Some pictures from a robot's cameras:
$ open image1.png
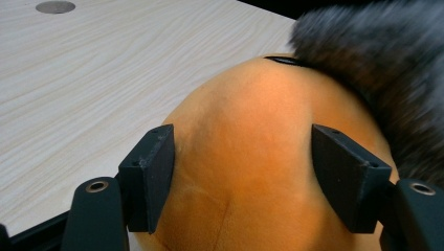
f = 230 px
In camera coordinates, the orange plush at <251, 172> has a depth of eight centimetres.
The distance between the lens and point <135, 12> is thirty-five centimetres.
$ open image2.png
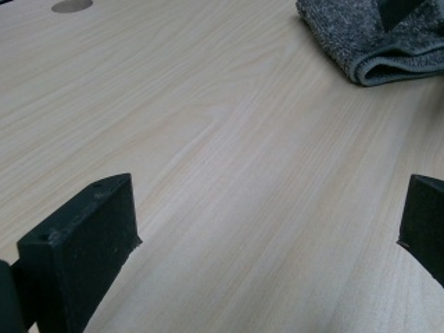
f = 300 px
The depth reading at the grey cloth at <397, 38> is twenty-five centimetres.
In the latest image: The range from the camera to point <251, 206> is seventeen centimetres.
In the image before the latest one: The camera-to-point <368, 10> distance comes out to nine centimetres.
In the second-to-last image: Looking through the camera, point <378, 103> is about ten centimetres away.
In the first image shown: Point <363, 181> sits six centimetres from the camera.
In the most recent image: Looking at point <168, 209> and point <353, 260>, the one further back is point <168, 209>.
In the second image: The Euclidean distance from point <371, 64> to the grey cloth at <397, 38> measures six centimetres.
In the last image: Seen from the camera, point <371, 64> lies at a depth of twenty-two centimetres.
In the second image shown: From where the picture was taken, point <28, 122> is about twenty-four centimetres away.
